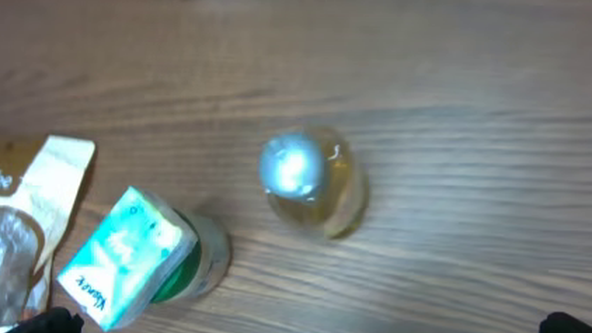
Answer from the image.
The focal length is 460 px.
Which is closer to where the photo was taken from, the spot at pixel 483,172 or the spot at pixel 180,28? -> spot at pixel 483,172
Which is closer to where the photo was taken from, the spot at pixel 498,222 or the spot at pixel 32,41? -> spot at pixel 498,222
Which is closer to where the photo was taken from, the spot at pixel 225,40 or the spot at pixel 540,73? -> spot at pixel 540,73
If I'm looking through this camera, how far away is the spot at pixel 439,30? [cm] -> 37.7
